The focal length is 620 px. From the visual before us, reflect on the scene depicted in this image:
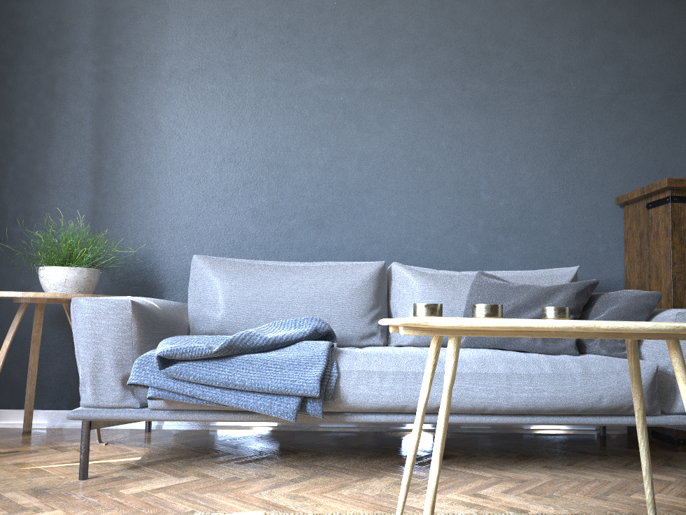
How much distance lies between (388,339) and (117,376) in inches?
46.7

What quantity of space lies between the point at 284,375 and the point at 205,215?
1266mm

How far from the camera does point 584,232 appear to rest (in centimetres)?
311

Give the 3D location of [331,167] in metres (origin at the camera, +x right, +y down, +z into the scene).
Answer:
(-0.06, -0.44, 3.07)

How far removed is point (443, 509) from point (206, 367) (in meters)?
0.85

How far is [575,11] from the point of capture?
10.6 ft

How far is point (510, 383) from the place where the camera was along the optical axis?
208cm

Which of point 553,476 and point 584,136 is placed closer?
point 553,476

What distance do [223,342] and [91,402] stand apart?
47 cm

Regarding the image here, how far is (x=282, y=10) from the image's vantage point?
3134 mm

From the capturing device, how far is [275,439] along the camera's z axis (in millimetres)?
2718

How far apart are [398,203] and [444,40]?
0.88 metres

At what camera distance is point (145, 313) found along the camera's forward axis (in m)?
2.16

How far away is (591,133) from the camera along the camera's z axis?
3165 mm

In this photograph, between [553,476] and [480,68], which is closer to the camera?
[553,476]

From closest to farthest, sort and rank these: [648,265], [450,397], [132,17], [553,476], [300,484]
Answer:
[450,397]
[300,484]
[553,476]
[648,265]
[132,17]

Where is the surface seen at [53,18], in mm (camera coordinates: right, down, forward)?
(-1421, -1172, 3065)

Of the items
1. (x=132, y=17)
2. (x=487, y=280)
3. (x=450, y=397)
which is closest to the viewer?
(x=450, y=397)

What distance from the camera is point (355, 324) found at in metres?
2.63

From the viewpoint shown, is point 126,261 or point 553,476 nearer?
point 553,476

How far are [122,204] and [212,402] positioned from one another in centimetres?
142

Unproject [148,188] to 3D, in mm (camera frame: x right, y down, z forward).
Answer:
(-942, -334, 3015)

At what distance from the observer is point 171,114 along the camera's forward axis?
3.05 m
